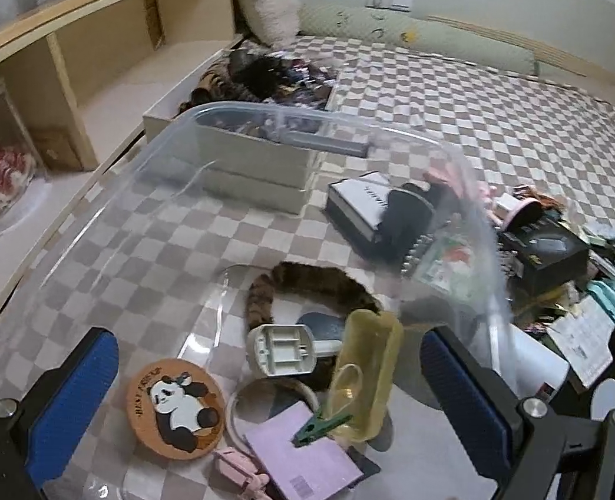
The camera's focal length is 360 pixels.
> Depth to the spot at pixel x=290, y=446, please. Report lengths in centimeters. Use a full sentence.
The camera is separated from the spot at pixel x=290, y=446 by 28.5 cm.
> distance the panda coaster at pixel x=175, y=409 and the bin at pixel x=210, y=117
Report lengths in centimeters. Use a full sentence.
distance from the panda coaster at pixel x=175, y=409 to the bin at pixel x=210, y=117 is roughly 27.0 cm
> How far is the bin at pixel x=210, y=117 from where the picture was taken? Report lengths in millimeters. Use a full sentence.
In camera coordinates, the bin at pixel x=210, y=117 has a depth of 315 mm.
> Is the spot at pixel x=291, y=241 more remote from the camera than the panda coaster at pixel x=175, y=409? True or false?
True
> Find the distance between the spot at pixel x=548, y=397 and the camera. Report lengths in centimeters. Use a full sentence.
In this image, the depth of the spot at pixel x=548, y=397 is roughly 29.4 cm.
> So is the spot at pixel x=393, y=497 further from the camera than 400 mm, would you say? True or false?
False
